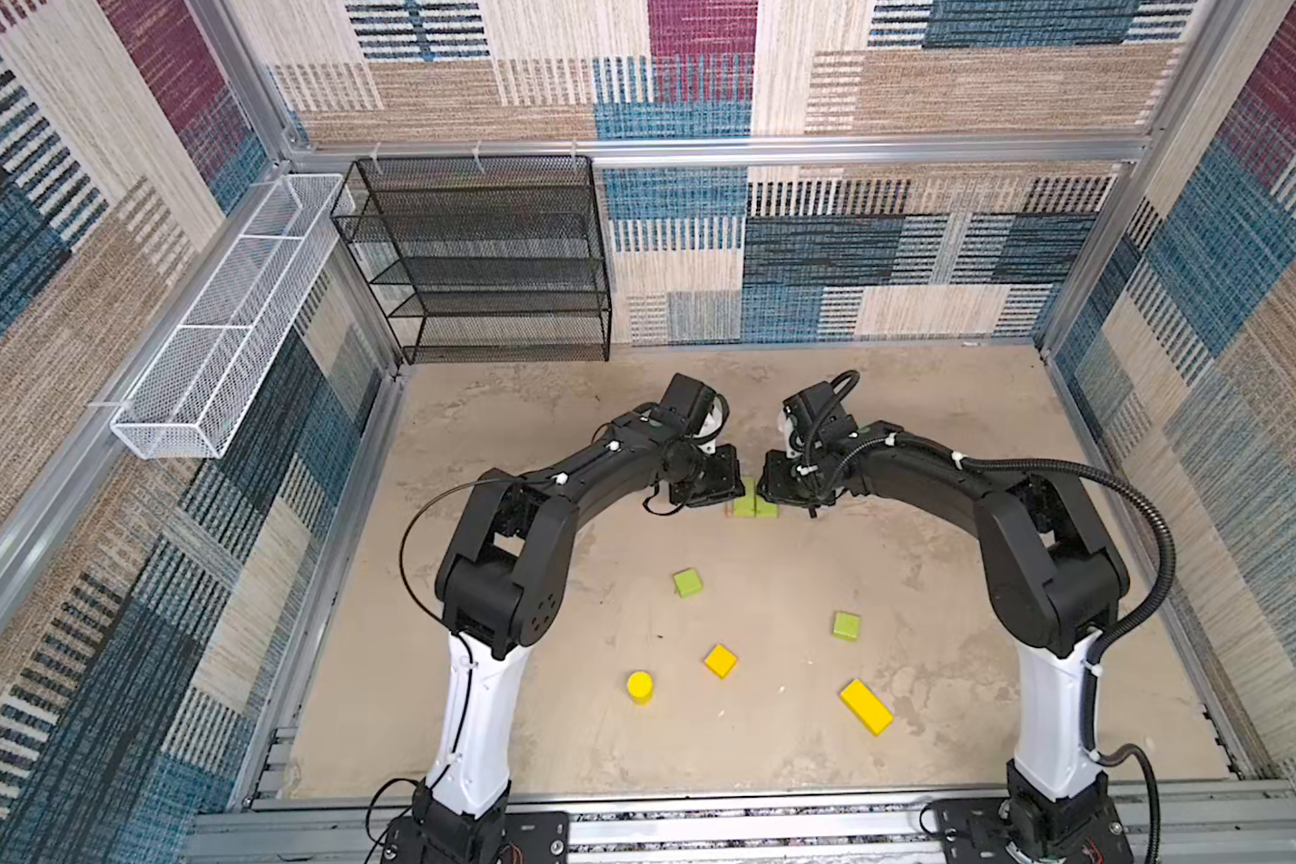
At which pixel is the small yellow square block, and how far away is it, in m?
(721, 661), 0.872 m
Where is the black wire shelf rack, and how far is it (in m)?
(468, 261), 1.126 m
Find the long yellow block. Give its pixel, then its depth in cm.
(857, 696), 84.6 cm
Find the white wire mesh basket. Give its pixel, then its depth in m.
(208, 361), 0.753 m
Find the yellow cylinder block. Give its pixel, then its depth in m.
(642, 688), 0.832 m
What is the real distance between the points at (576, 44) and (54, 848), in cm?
97.4
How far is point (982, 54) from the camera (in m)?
0.875
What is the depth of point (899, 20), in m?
0.839
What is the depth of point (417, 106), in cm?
91.5
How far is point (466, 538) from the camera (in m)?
0.577
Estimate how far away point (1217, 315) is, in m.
0.866
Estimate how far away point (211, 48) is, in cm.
82.0
